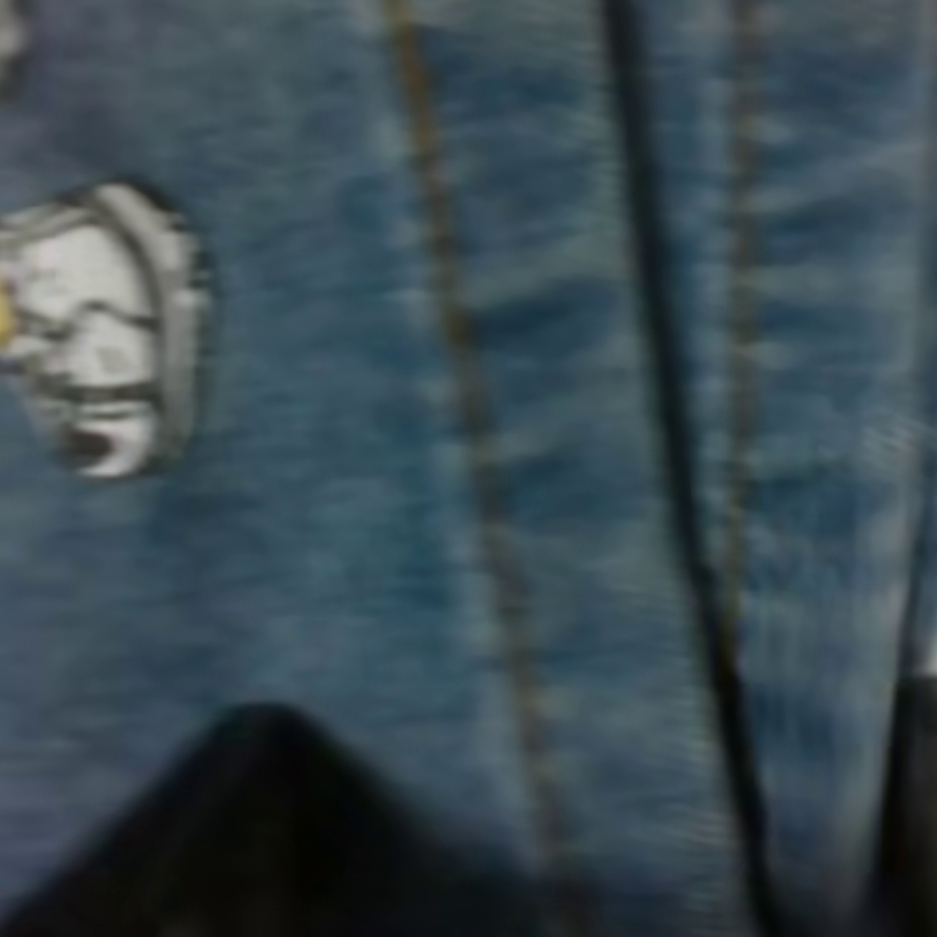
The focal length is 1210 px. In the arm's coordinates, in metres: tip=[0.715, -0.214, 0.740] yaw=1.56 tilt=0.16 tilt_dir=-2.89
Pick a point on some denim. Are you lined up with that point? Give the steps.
Denim: at (411, 538)
Where the gripper would land: (594, 766)
Error right in the picture ≈ -0.016 m
Error up in the picture ≈ 0.026 m
Picture right, in the arm's axes = (cos(yaw), sin(yaw)) = (cos(1.56), sin(1.56)) = (0.011, 1.000)
Picture up, in the arm's axes = (-sin(yaw), cos(yaw)) = (-1.000, 0.011)
Move = error right × picture right + error up × picture up = -0.016 × (0.011, 1.000) + 0.026 × (-1.000, 0.011) = (-0.026, -0.016) m
Target = tip + move = (0.715, -0.214) + (-0.026, -0.016) = (0.689, -0.230) m
Length of the move = √((-0.026)² + (-0.016)²) = 0.031 m
Lined up (within 0.02 m)? 0.031 ≥ 0.02, so no
